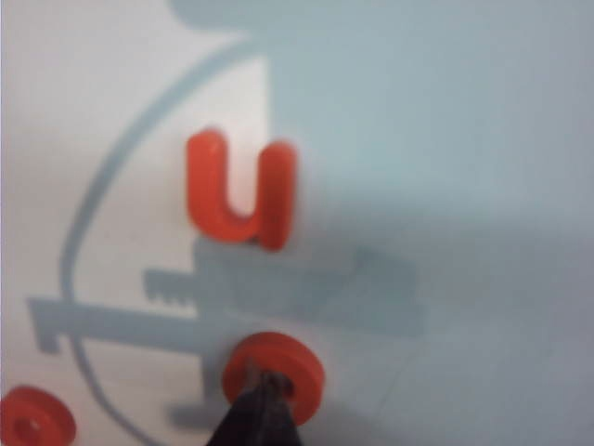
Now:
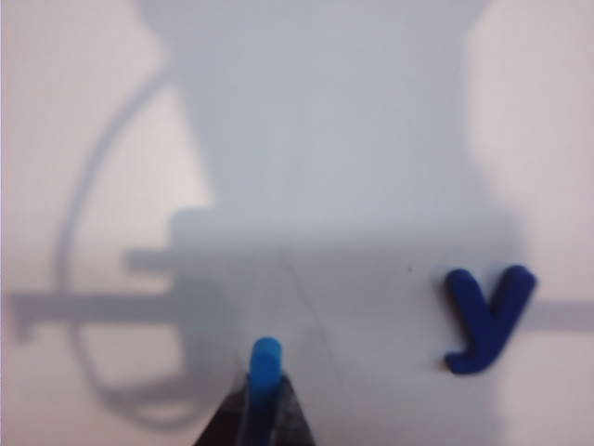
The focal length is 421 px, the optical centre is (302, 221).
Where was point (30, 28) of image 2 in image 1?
out of view
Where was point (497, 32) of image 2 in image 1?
out of view
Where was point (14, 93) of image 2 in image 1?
out of view
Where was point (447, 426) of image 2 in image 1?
out of view
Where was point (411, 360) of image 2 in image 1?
out of view
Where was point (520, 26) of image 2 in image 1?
out of view
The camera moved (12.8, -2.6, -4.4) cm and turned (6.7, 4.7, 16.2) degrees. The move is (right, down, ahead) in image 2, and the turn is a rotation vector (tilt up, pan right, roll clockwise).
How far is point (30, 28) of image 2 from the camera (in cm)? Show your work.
In image 1: out of view, so can't triangulate
Estimated depth ≈ 10.0 cm
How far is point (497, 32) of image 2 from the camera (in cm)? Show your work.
In image 1: out of view, so can't triangulate
Estimated depth ≈ 9.9 cm
